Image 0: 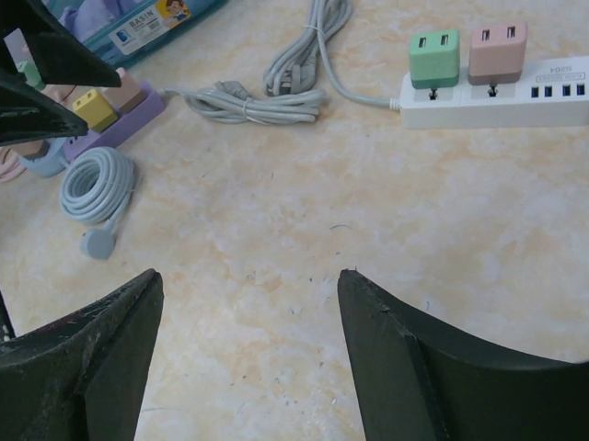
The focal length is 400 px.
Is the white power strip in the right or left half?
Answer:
right
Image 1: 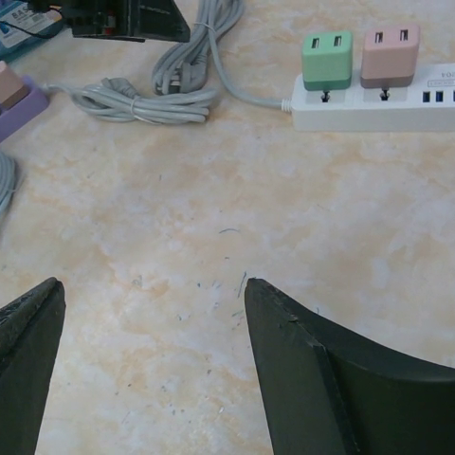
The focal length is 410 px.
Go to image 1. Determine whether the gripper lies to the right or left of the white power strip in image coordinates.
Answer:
left
